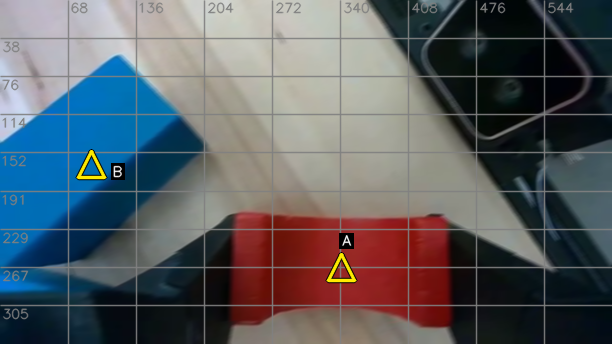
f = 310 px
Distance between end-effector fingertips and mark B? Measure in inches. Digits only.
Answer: 3.1
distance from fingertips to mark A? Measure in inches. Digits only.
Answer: 0.9
